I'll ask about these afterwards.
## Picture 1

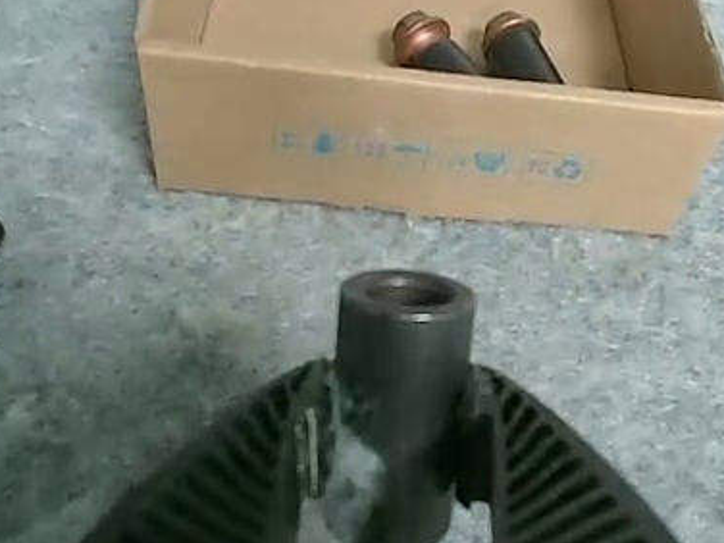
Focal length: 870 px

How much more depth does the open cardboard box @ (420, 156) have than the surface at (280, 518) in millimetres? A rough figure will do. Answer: 130 mm.
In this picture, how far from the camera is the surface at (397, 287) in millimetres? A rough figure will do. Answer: 132 mm.
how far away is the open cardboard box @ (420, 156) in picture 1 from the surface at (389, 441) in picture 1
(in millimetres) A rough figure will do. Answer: 121 mm.
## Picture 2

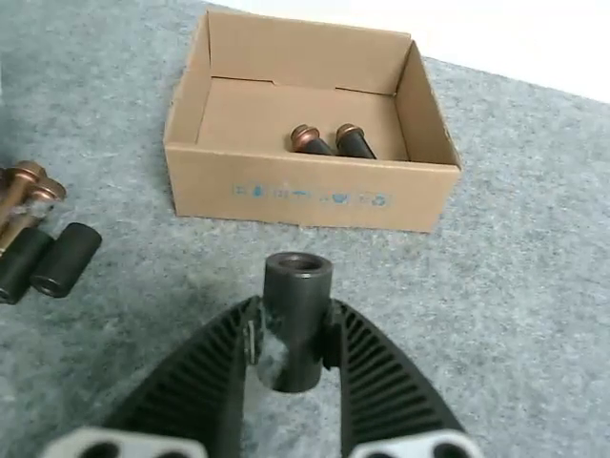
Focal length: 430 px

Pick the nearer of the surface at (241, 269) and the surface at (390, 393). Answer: The surface at (390, 393).
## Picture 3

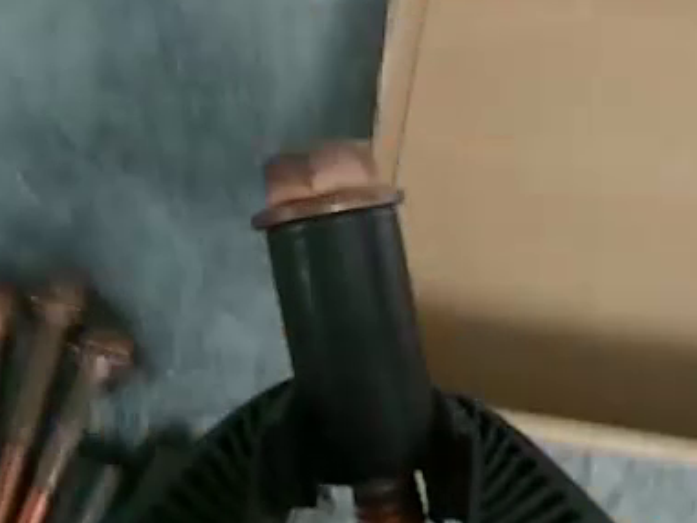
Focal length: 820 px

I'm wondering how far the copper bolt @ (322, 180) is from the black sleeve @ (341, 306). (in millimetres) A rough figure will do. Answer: 18 mm.
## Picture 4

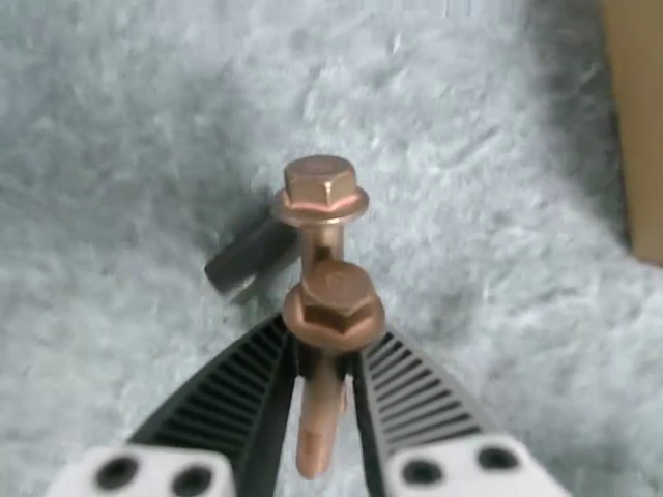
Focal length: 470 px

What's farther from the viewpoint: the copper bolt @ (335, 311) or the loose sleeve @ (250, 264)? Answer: The loose sleeve.
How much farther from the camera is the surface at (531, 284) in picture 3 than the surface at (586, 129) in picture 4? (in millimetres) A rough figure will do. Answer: 85 mm.
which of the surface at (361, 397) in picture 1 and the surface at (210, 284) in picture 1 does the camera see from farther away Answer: The surface at (210, 284) in picture 1.
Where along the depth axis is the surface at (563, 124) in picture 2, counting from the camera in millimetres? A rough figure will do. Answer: 362 mm.
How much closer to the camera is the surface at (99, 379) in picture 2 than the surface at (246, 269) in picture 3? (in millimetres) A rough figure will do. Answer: 73 mm.
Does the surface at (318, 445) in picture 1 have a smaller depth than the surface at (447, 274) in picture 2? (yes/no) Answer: Yes.
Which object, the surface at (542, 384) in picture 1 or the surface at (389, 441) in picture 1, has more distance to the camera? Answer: The surface at (542, 384) in picture 1.
